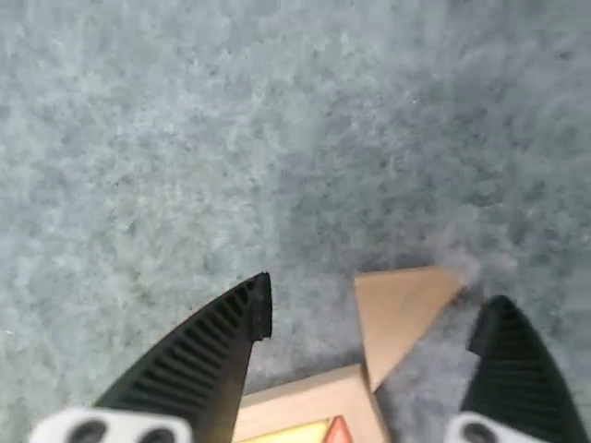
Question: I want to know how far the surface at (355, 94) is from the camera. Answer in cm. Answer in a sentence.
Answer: The distance from the camera to the surface at (355, 94) is 12.7 centimeters.

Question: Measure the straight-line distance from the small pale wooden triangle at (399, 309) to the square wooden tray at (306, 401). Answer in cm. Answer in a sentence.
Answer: The distance separating the small pale wooden triangle at (399, 309) and the square wooden tray at (306, 401) is roughly 4.1 centimeters.

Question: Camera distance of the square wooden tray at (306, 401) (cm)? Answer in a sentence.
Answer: The camera sees the square wooden tray at (306, 401) at a depth of 13.0 centimeters.

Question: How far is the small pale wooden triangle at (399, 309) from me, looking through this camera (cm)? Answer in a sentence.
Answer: The distance from the camera to the small pale wooden triangle at (399, 309) is 12.2 centimeters.

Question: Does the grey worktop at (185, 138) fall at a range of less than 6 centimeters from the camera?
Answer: no

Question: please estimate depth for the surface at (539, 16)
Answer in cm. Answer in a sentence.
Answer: The camera sees the surface at (539, 16) at a depth of 11.4 centimeters.

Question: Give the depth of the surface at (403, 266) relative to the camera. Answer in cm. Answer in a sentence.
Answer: The camera sees the surface at (403, 266) at a depth of 12.9 centimeters.

